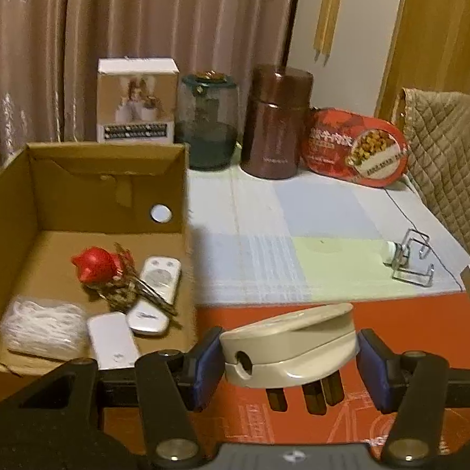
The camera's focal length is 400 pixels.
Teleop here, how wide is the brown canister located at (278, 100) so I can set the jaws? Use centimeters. 10.8 centimeters
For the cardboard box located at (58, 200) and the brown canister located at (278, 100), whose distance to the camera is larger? the brown canister
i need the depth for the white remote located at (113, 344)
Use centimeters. 32.9 centimeters
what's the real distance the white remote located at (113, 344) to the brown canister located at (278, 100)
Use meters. 0.481 meters
